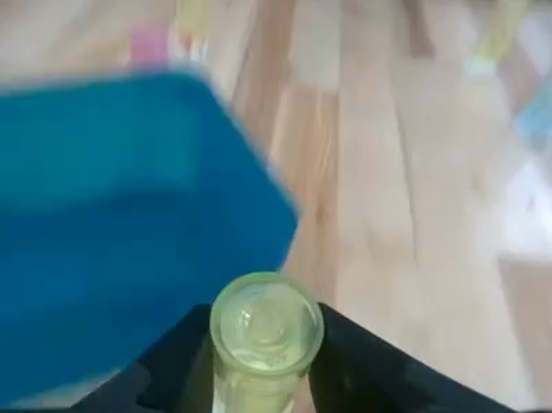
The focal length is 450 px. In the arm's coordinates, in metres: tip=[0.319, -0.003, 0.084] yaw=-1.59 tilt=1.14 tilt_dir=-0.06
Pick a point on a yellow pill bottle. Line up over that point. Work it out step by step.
Yellow pill bottle: at (262, 345)
Spot straight below the gripper: (265, 326)
Gap right in the picture ≈ -0.004 m
Gap up in the picture ≈ -0.015 m
Picture right, in the arm's axes = (cos(yaw), sin(yaw)) = (cos(-1.59), sin(-1.59)) = (-0.019, -1.000)
Picture up, in the arm's axes = (-sin(yaw), cos(yaw)) = (1.000, -0.019)
Move = gap right × picture right + gap up × picture up = -0.004 × (-0.019, -1.000) + (-0.015) × (1.000, -0.019) = (-0.015, 0.004) m
Target = tip + move = (0.319, -0.003) + (-0.015, 0.004) = (0.304, 0.001) m
Distance to move = √((-0.015)² + 0.004²) = 0.016 m
Lined up before moving (within 0.02 m)? 0.016 < 0.02, so yes
